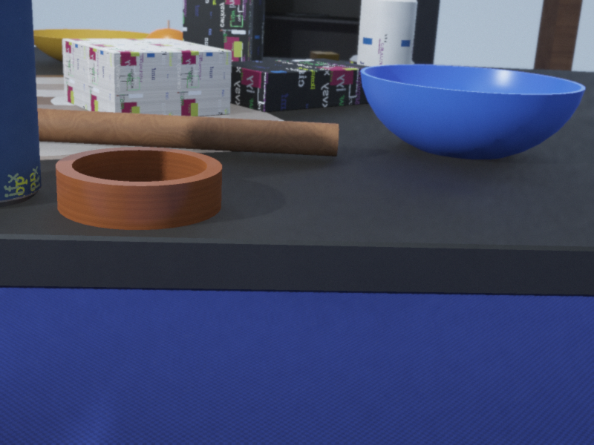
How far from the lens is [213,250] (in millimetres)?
397

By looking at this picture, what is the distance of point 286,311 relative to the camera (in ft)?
6.934

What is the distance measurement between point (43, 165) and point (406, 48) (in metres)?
0.513

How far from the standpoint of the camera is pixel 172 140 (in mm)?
575

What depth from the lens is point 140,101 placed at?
0.684 m

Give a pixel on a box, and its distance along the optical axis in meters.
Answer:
(147, 76), 0.682 meters

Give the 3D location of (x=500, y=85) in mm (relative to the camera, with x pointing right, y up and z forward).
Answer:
(186, 126, 703)

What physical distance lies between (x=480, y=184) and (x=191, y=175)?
20.4 centimetres

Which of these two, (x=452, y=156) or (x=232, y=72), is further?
(x=232, y=72)

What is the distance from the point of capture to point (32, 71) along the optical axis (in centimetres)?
42.7

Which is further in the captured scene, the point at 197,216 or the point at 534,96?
the point at 534,96

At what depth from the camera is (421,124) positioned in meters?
0.580

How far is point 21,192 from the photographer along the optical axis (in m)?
0.431

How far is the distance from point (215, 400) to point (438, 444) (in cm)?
47.8

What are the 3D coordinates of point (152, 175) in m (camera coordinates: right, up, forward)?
(-0.090, 0.030, 0.481)

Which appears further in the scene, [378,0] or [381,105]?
[378,0]

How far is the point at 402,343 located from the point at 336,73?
1258mm

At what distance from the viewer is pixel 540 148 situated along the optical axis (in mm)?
667
